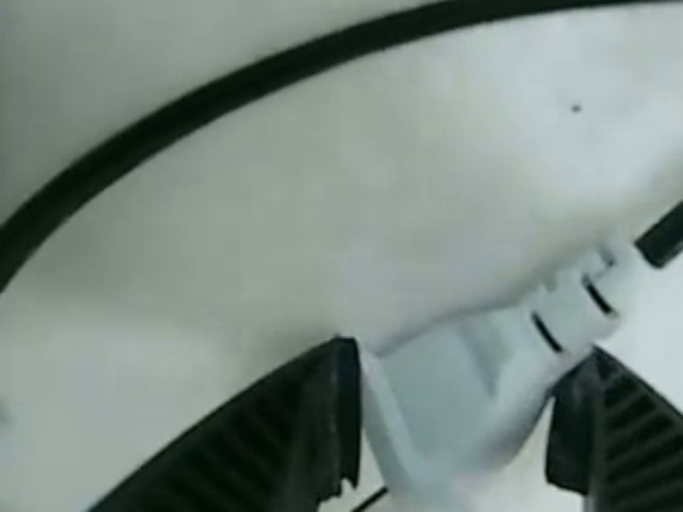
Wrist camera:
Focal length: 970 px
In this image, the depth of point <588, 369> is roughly 0.12 m.
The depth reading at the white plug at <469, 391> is 0.13 m.
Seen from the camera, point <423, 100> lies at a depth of 0.12 m.
